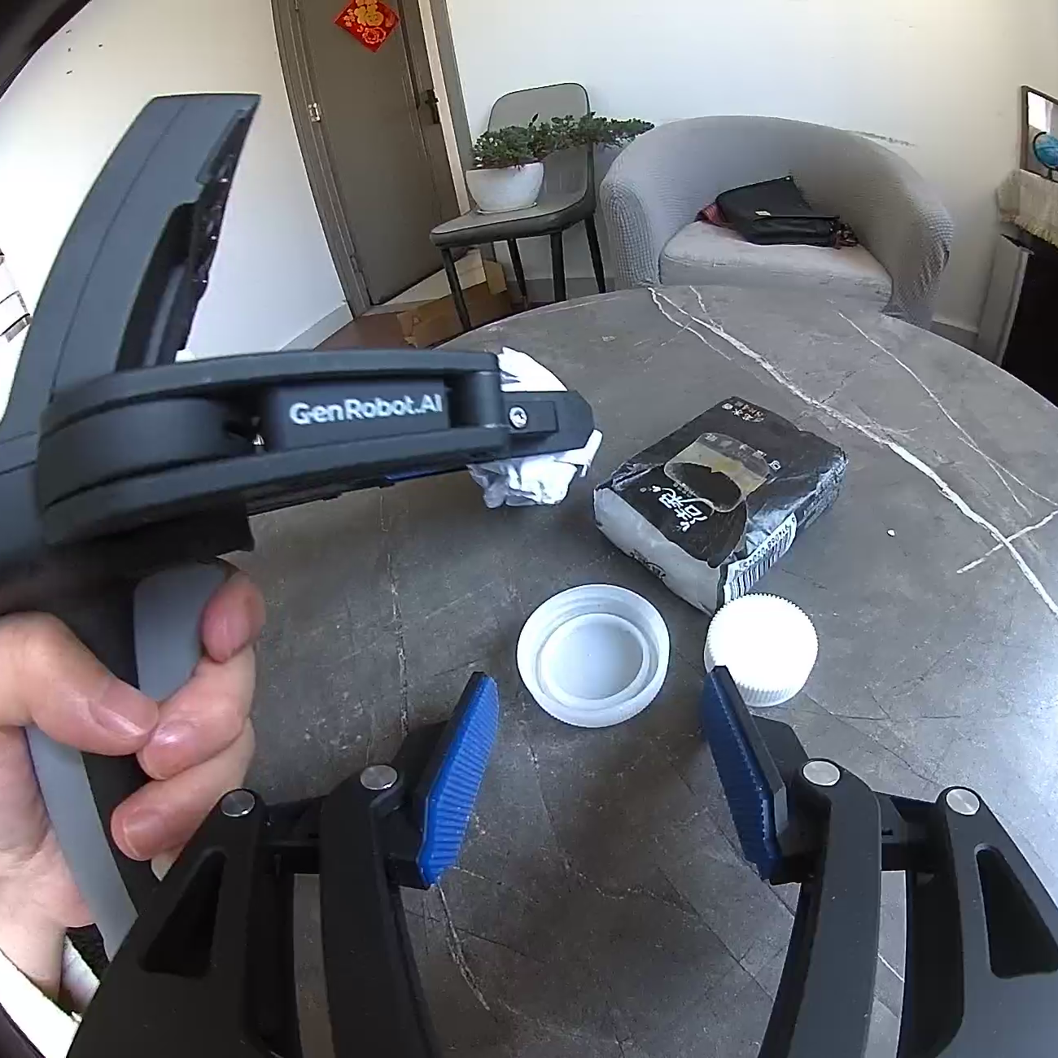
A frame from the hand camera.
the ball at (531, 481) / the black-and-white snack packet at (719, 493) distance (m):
0.05
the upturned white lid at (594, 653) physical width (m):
0.04
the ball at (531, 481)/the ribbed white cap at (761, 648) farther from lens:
ball
